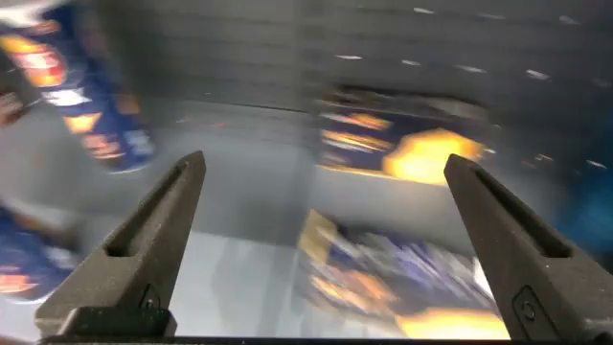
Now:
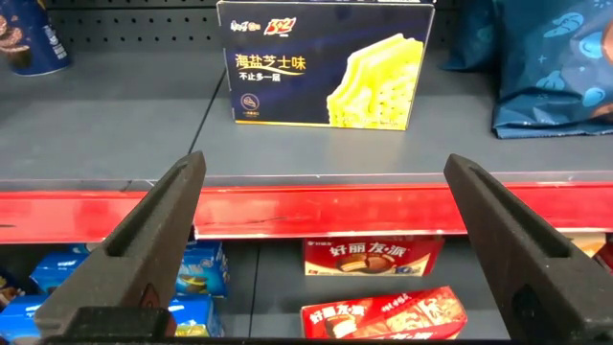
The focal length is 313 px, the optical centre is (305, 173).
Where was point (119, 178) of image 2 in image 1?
out of view
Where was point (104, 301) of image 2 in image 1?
on the gripper
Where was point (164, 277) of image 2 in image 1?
on the gripper
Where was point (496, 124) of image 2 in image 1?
out of view
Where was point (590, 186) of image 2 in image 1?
out of view
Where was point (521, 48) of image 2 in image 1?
out of view
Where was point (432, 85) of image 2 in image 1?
hidden
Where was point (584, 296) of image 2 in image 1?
on the gripper
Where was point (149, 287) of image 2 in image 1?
on the gripper
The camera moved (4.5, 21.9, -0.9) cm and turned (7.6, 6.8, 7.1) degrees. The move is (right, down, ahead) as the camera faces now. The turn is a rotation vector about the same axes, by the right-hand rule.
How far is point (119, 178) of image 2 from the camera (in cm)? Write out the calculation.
Match in image 1: out of view, so can't triangulate
Estimated depth ≈ 24.6 cm
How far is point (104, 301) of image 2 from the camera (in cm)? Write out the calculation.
Match in image 1: it moves with the camera, so can't triangulate
Estimated depth ≈ 6.4 cm
